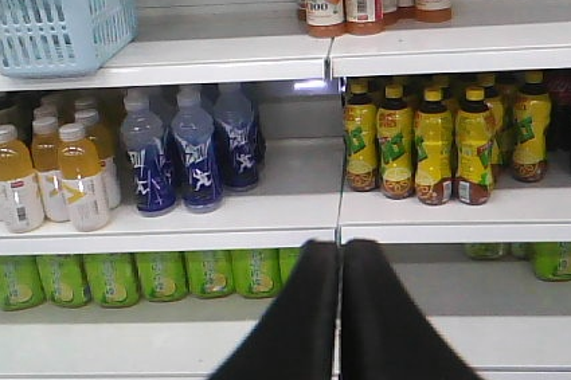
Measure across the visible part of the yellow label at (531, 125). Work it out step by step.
Actual size ≈ 12.4 cm
Edges: (530, 163), (532, 96)
Size in pixels = √((532 − 530)² + (163 − 96)²) = 67 px
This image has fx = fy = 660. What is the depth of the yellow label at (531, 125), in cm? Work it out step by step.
Depth = focal length × actual size ÷ size in pixels = 660 × 12.4 ÷ 67 = 122.1 cm
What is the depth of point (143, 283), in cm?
135.0
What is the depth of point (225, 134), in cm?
121.0
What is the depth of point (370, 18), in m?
1.086
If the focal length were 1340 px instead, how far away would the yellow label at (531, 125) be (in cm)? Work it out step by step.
Depth = focal length × actual size ÷ size in pixels = 1340 × 12.4 ÷ 67 = 248.0 cm
